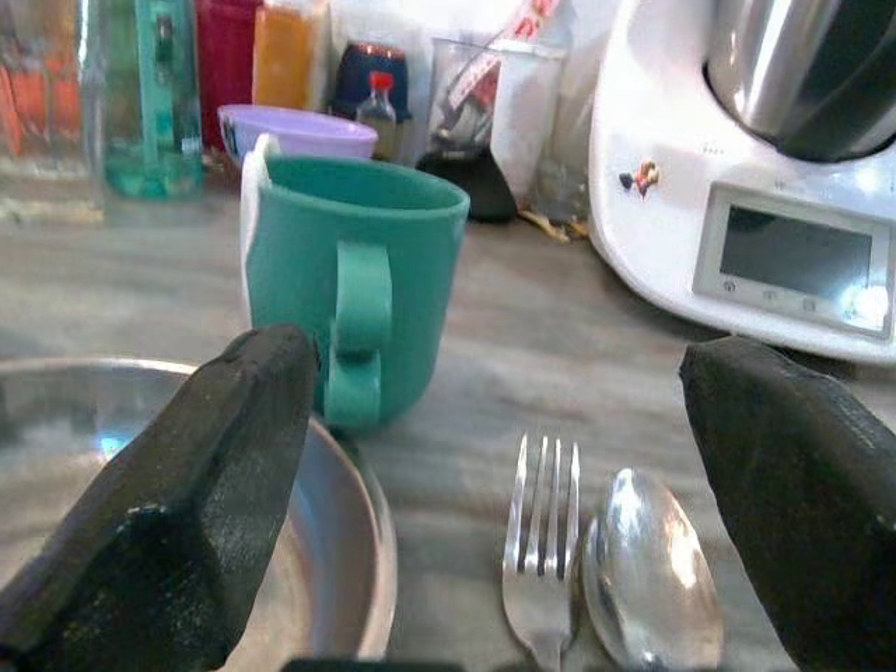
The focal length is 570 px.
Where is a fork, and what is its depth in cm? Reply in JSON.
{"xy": [538, 601], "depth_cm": 16.1}
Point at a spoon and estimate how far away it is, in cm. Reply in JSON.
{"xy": [650, 563], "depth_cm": 17.1}
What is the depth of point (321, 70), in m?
0.54
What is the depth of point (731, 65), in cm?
40.9
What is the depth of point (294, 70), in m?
0.53
